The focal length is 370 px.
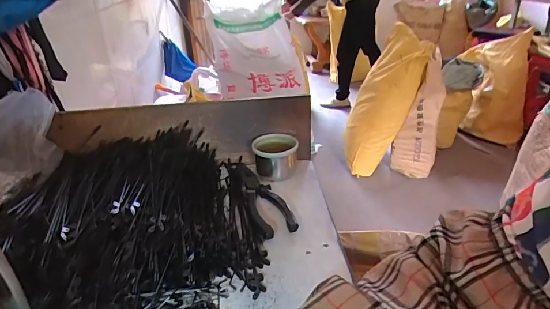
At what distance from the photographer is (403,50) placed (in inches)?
72.91

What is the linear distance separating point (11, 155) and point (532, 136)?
1.72m

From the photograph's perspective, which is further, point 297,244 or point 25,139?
point 25,139

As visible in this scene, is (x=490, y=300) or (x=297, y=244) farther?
(x=297, y=244)

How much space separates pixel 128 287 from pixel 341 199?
1571mm

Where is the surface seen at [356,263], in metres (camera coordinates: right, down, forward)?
(0.199, 0.268, 0.917)

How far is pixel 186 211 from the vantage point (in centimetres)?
44.8

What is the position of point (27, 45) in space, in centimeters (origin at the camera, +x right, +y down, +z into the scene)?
(-49.8, -22.0, 75.1)

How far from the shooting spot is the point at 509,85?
7.574 feet

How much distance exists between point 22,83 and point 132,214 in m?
0.52

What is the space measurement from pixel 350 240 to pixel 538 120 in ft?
3.77

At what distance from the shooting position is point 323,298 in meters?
0.28

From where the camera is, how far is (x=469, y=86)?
230.7cm

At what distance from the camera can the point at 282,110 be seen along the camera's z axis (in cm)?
59.6

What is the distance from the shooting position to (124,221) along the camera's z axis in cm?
40.9

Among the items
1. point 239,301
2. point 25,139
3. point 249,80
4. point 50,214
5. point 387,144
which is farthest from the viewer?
point 249,80

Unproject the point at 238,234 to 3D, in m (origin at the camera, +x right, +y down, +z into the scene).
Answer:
(-0.045, 0.098, 0.458)

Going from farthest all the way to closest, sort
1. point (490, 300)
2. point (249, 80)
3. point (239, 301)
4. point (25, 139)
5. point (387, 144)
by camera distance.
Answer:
point (249, 80)
point (387, 144)
point (25, 139)
point (239, 301)
point (490, 300)

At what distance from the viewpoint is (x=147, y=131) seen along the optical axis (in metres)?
0.59

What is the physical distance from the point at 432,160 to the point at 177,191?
1.77 meters

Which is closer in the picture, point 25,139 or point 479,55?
point 25,139

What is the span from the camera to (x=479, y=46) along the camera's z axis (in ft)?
8.16

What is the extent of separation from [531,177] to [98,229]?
1.63 m
